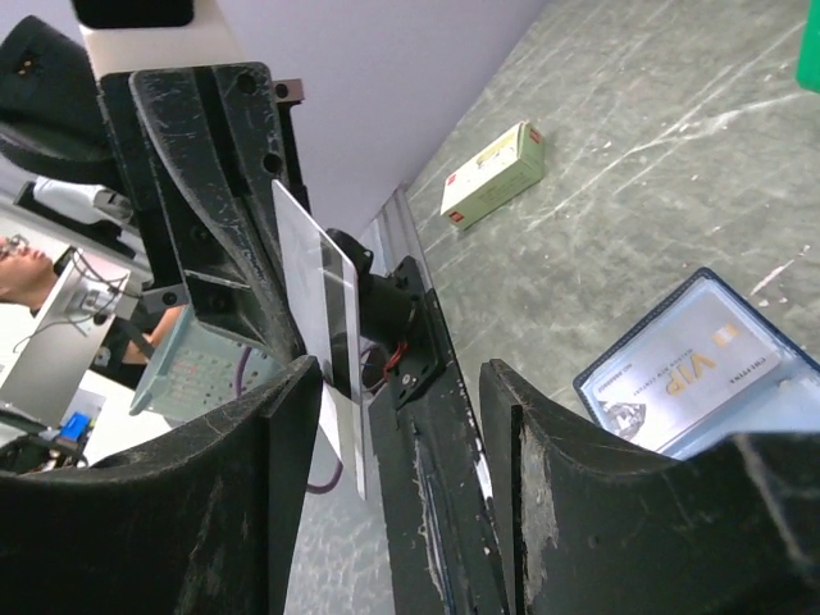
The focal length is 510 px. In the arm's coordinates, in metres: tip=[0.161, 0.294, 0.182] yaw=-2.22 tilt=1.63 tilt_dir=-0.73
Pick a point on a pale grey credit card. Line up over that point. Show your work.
Pale grey credit card: pixel (701, 352)
Going straight down, the gripper lands at: (409, 360)
Error right in the picture ≈ 0.027 m
Error up in the picture ≈ 0.068 m
Picture right, in the arm's axes = (cos(yaw), sin(yaw)) = (cos(-2.22), sin(-2.22)) = (-0.605, -0.797)
Picture up, in the arm's axes = (-sin(yaw), cos(yaw)) = (0.797, -0.605)
Move = error right × picture right + error up × picture up = 0.027 × (-0.605, -0.797) + 0.068 × (0.797, -0.605) = (0.038, -0.063) m
Goal = tip + move = (0.161, 0.294) + (0.038, -0.063) = (0.199, 0.231) m
Distance to move = √(0.038² + (-0.063)²) = 0.074 m
Lined up already (within 0.02 m)? 0.074 ≥ 0.02, so no
